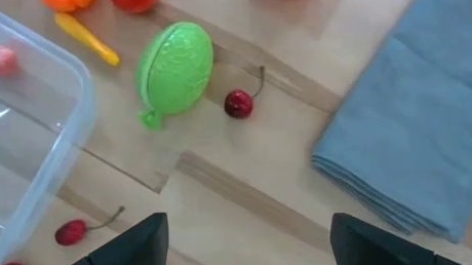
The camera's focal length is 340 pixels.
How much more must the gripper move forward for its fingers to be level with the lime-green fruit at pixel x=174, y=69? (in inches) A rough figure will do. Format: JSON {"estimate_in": 6}
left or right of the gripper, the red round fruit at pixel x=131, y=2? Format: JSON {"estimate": "left"}
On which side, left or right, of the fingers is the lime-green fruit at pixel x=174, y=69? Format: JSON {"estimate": "left"}
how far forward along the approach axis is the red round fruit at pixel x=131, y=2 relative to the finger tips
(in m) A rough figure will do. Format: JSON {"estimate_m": 0.18}
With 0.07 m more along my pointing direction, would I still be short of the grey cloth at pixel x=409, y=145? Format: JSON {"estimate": true}
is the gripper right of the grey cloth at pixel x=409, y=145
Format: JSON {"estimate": false}
